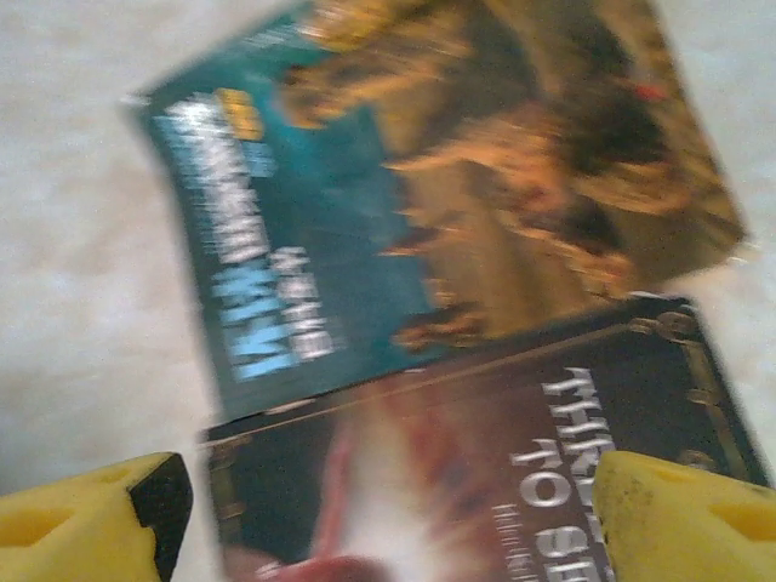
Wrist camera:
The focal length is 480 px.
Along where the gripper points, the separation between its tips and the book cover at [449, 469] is 6.6 centimeters.
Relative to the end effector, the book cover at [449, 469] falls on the right.
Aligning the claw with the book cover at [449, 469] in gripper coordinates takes 2.3 centimeters right and 6.6 centimeters down.
